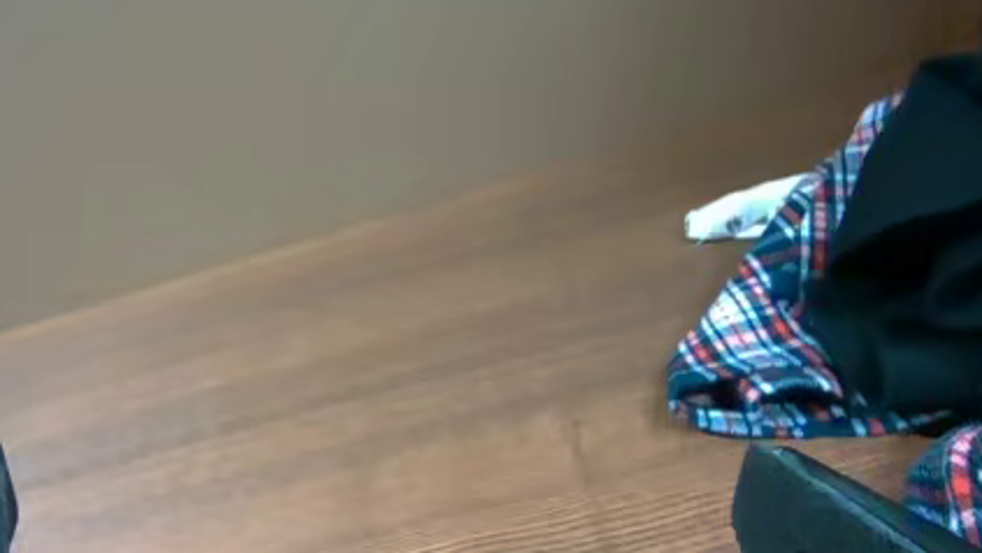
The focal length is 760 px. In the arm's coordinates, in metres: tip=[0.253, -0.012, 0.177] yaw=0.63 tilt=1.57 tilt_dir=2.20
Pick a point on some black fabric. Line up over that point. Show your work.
Black fabric: at (973, 298)
Where the gripper would land: below the image
Offset right in the image ≈ 0.192 m
Offset up in the image ≈ 0.177 m
Image right, in the arm's axes = (cos(yaw), sin(yaw)) = (cos(0.63), sin(0.63)) = (0.808, 0.589)
Image up, in the arm's axes = (-sin(yaw), cos(yaw)) = (-0.589, 0.808)
Move = offset right * image right + offset up * image up = 0.192 * (0.808, 0.589) + 0.177 * (-0.589, 0.808) = (0.051, 0.256) m
Target = tip + move = (0.253, -0.012) + (0.051, 0.256) = (0.304, 0.244) m
Distance to move = sqrt(0.051^2 + 0.256^2) = 0.261 m
Lined up already (within 0.02 m)? 0.261 >= 0.02, so no
